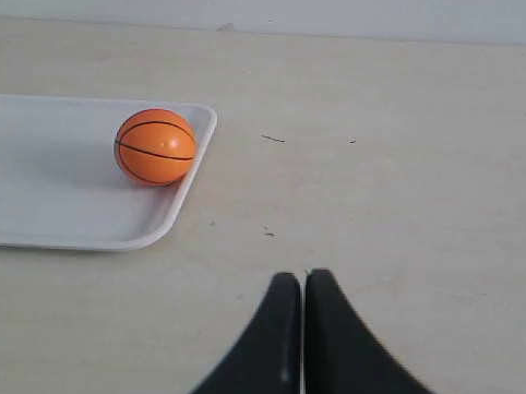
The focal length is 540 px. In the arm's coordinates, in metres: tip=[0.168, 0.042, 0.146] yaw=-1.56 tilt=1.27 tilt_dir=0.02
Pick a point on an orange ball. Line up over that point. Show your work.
Orange ball: pixel (155, 146)
Where the gripper would land: below the picture
Error right in the picture ≈ -0.105 m
Error up in the picture ≈ 0.245 m
Picture right, in the arm's axes = (cos(yaw), sin(yaw)) = (cos(-1.56), sin(-1.56)) = (0.011, -1.000)
Picture up, in the arm's axes = (-sin(yaw), cos(yaw)) = (1.000, 0.011)
Move = error right · picture right + error up · picture up = -0.105 · (0.011, -1.000) + 0.245 · (1.000, 0.011) = (0.244, 0.108) m
Target = tip + move = (0.168, 0.042) + (0.244, 0.108) = (0.412, 0.150) m
Length of the move = √(0.244² + 0.108²) = 0.267 m
Lined up to begin with (within 0.02 m)? 0.267 ≥ 0.02, so no
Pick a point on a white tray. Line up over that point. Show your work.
White tray: pixel (20, 178)
Where the gripper would land: below the picture
Error right in the picture ≈ -0.227 m
Error up in the picture ≈ 0.268 m
Picture right, in the arm's axes = (cos(yaw), sin(yaw)) = (cos(-1.56), sin(-1.56)) = (0.011, -1.000)
Picture up, in the arm's axes = (-sin(yaw), cos(yaw)) = (1.000, 0.011)
Move = error right · picture right + error up · picture up = -0.227 · (0.011, -1.000) + 0.268 · (1.000, 0.011) = (0.266, 0.230) m
Target = tip + move = (0.168, 0.042) + (0.266, 0.230) = (0.434, 0.272) m
Length of the move = √(0.266² + 0.230²) = 0.352 m
Lined up to begin with (within 0.02 m)? 0.352 ≥ 0.02, so no
